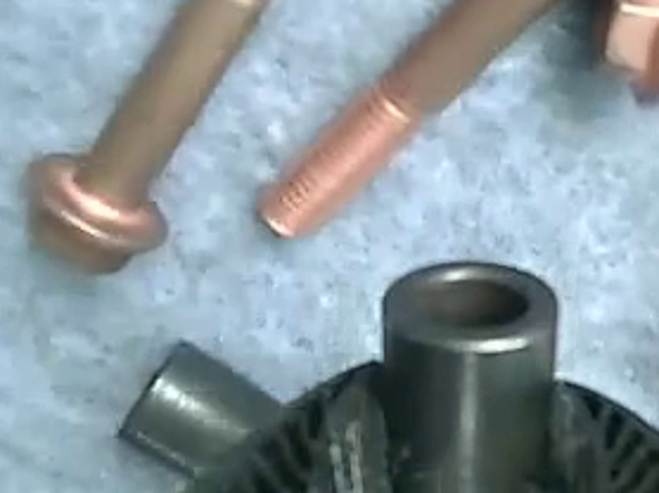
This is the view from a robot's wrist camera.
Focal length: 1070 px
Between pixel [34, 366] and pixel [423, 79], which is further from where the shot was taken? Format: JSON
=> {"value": "pixel [34, 366]"}
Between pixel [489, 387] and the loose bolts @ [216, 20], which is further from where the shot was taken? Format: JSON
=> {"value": "loose bolts @ [216, 20]"}
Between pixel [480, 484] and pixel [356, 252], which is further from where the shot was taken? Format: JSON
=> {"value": "pixel [356, 252]"}
